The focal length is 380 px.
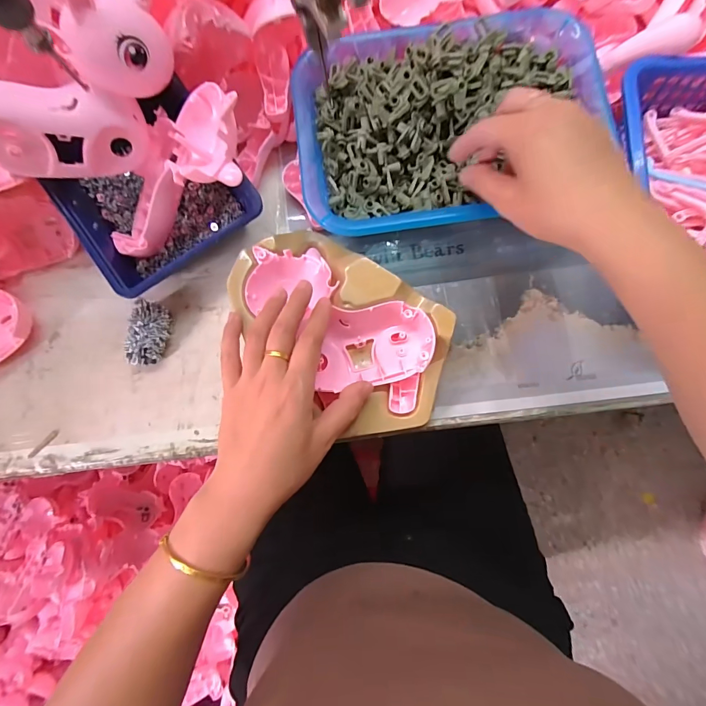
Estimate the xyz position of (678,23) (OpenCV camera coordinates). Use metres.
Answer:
(0.260, -0.264, 0.305)

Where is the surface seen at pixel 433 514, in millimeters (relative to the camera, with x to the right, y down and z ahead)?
(88, 178, 430)

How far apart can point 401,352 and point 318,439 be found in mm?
100

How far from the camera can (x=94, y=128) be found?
0.867 ft

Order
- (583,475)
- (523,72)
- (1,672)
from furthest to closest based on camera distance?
(583,475) → (1,672) → (523,72)

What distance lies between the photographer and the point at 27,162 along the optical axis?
257 mm

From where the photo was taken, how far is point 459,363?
34.7cm

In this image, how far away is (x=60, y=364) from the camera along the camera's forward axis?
1.128ft

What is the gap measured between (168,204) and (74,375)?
0.609 ft

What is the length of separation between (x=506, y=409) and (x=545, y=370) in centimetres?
5.0

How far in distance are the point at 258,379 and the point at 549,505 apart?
990 mm

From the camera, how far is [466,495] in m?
0.44

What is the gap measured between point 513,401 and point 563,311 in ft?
0.31

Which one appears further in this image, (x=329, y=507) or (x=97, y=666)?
(x=329, y=507)

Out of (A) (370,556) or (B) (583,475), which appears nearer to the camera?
(A) (370,556)

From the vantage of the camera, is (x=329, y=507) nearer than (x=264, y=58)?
No

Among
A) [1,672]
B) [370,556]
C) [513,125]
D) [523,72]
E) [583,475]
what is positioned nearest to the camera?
[513,125]

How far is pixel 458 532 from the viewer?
0.43 meters

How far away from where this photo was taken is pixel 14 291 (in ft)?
1.14

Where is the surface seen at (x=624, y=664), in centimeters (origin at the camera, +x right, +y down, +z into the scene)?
(61.5, 70.7, 92.3)

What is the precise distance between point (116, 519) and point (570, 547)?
102.3 cm

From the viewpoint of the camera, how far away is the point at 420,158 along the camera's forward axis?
327 mm

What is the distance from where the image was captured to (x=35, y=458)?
33.0 cm
